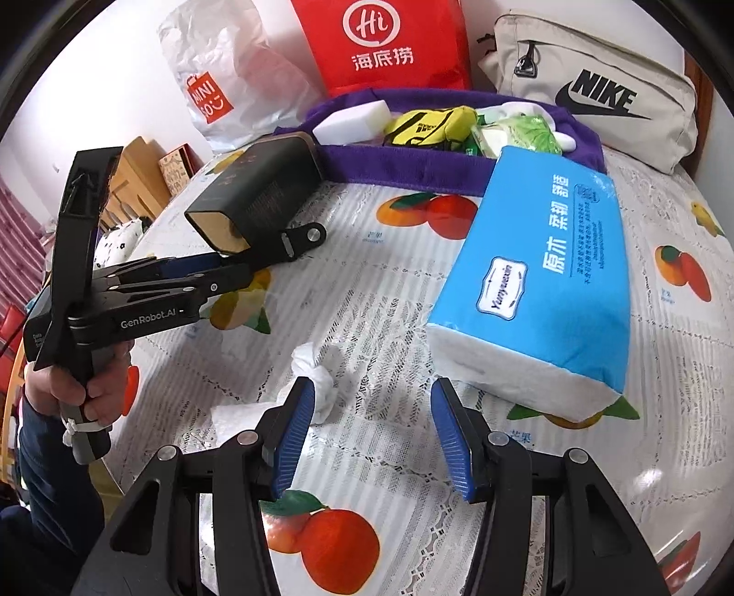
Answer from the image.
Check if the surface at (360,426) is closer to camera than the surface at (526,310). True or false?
False
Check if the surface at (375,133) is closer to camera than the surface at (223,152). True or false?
True
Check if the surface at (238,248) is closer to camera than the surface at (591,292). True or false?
False
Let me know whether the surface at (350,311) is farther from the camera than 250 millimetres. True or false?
False
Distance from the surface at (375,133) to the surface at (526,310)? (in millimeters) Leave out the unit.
252
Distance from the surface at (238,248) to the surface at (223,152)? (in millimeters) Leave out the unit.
386
